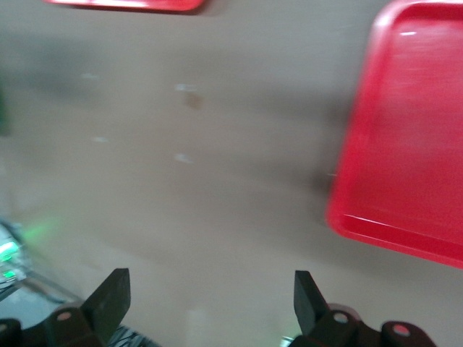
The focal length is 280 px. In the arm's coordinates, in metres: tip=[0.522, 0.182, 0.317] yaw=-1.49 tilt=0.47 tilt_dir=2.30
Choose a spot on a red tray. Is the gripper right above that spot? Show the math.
Red tray: pixel (398, 193)
Where the gripper would land: (300, 139)
Gap right in the picture: about 0.151 m
Gap up in the picture: about -0.067 m
Picture right, in the arm's axes = (cos(yaw), sin(yaw)) = (cos(-1.49), sin(-1.49)) = (0.081, -0.997)
Picture up, in the arm's axes = (-sin(yaw), cos(yaw)) = (0.997, 0.081)
Move = gap right * picture right + gap up * picture up = 0.151 * (0.081, -0.997) + (-0.067) * (0.997, 0.081) = (-0.055, -0.156) m
Target = tip + move = (0.522, 0.182) + (-0.055, -0.156) = (0.467, 0.026) m
Length of the move = sqrt((-0.055)^2 + (-0.156)^2) = 0.165 m
Lined up (within 0.02 m)? 0.165 >= 0.02, so no
